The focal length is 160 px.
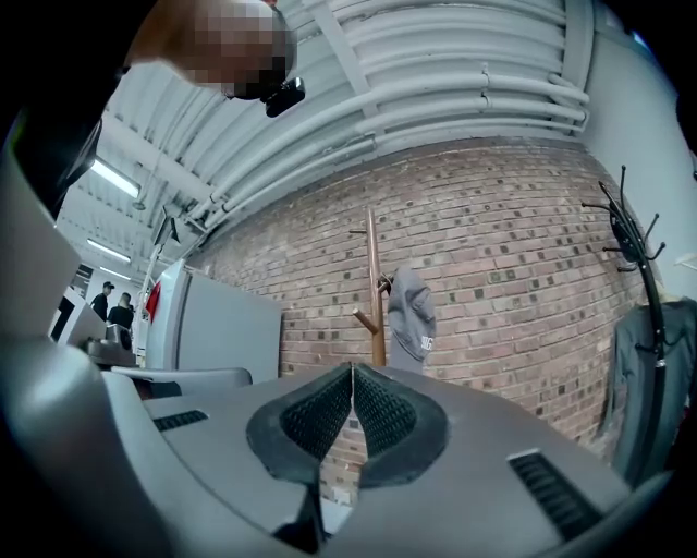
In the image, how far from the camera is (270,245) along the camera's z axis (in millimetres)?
1221

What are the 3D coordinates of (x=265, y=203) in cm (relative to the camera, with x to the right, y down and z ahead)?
(-89.9, -79.8, 153.6)

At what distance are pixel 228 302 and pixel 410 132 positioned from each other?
1.452 meters

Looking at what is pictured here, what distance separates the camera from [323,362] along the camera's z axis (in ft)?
2.419

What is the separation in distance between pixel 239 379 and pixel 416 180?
1.141 metres

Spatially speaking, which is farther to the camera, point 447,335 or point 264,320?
point 264,320

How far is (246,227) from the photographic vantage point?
1550mm

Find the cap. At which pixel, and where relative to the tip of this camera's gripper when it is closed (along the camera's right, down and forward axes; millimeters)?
(413, 315), offset (130, 19, 199)

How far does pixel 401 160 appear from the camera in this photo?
0.990 meters

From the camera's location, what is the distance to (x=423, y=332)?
307 mm

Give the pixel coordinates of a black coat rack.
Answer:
(656, 312)

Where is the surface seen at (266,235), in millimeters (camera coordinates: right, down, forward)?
(-722, -368, 1301)

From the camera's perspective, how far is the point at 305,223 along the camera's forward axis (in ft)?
3.703

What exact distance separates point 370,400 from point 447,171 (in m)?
1.176

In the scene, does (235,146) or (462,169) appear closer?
(462,169)

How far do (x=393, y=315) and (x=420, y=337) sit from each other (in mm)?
71

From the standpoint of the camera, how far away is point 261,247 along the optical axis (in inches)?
49.91

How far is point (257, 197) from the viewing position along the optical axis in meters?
1.314

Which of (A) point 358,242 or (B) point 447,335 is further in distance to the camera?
(A) point 358,242
